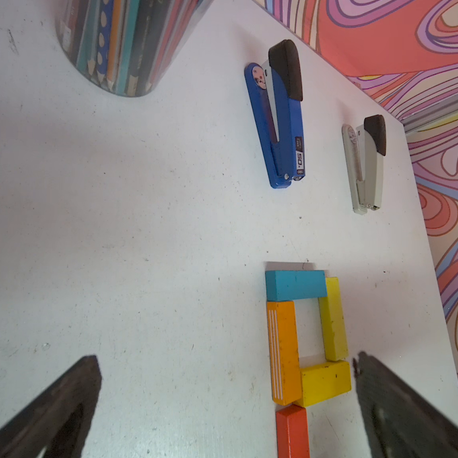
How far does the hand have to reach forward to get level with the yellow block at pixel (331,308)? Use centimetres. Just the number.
18
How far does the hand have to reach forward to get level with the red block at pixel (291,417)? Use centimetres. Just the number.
8
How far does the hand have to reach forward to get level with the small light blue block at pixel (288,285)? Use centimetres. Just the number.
16
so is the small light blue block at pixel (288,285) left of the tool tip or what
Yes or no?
No
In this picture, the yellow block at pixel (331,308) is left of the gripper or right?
right
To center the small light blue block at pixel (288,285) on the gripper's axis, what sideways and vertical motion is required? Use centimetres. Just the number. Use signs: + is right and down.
[7, 9]
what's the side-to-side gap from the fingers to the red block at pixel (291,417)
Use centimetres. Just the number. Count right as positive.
6
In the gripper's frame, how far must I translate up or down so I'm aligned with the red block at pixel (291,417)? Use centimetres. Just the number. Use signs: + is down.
18
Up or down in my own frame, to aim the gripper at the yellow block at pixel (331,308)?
down
